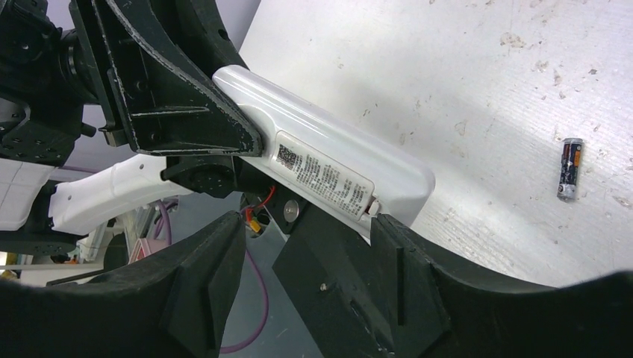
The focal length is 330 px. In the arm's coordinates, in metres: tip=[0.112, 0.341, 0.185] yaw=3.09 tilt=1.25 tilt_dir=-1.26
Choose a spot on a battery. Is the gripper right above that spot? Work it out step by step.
Battery: pixel (570, 159)
Spot straight below the gripper: (339, 221)
Offset right in the image ≈ 0.078 m
Offset up in the image ≈ 0.047 m
Image right, in the arm's axes = (cos(yaw), sin(yaw)) = (cos(3.09), sin(3.09)) = (-0.999, 0.052)
Image up, in the arm's axes = (-sin(yaw), cos(yaw)) = (-0.052, -0.999)
Move = offset right × image right + offset up × image up = 0.078 × (-0.999, 0.052) + 0.047 × (-0.052, -0.999) = (-0.080, -0.043) m
Goal = tip + move = (0.112, 0.341) + (-0.080, -0.043) = (0.032, 0.298) m
Distance to move = √((-0.080)² + (-0.043)²) = 0.091 m
Lined up (within 0.02 m)? 0.091 ≥ 0.02, so no
